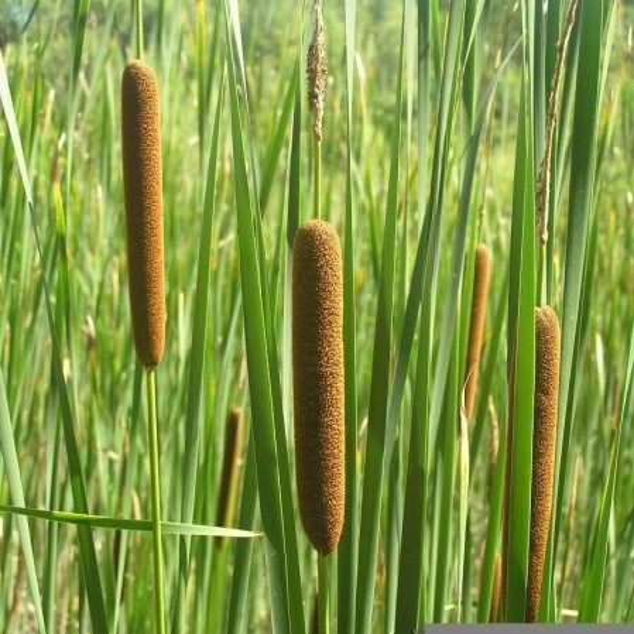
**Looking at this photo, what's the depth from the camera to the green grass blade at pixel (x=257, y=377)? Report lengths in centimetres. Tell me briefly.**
Roughly 77.5 cm from the viewpoint.

